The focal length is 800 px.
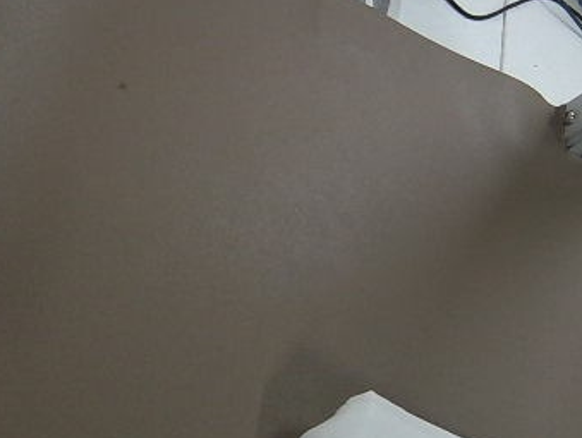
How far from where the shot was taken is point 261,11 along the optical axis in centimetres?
39.8

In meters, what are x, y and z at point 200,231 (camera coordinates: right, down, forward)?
(-0.038, 0.005, 0.336)

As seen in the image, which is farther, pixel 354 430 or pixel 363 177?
pixel 363 177

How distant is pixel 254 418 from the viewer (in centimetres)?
31.6

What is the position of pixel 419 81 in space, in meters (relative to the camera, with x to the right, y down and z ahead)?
(0.070, -0.075, 0.434)

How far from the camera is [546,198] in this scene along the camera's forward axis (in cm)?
44.7

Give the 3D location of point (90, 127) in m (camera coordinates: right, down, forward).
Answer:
(-0.082, -0.037, 0.329)

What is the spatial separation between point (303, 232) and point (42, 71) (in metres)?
0.130

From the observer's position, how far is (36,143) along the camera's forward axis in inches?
12.42

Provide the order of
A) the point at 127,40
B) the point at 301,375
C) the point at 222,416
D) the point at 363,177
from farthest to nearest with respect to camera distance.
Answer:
the point at 363,177 → the point at 127,40 → the point at 301,375 → the point at 222,416

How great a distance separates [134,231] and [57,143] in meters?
0.046

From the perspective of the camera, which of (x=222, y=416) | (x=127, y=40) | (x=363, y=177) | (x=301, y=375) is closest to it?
(x=222, y=416)

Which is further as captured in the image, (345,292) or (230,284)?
(345,292)

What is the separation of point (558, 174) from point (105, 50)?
0.265m

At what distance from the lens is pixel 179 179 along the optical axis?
340 millimetres

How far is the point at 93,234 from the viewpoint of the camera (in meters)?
0.313

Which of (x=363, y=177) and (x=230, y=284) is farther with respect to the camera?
(x=363, y=177)

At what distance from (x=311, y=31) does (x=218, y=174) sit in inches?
4.16

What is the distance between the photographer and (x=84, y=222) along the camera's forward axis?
31.3 centimetres

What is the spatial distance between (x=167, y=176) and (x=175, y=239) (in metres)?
0.029

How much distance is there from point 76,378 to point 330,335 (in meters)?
0.111

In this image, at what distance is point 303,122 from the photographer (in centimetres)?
38.4

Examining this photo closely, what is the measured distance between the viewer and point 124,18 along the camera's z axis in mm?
357
